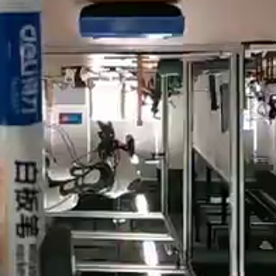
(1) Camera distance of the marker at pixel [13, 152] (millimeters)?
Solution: 128
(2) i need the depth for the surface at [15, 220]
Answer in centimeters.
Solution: 13.3
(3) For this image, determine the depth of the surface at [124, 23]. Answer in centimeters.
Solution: 54.4
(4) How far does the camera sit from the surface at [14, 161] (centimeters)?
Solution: 12.9
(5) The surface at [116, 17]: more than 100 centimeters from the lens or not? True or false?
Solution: False
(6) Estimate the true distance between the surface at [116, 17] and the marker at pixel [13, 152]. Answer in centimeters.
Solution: 43.4
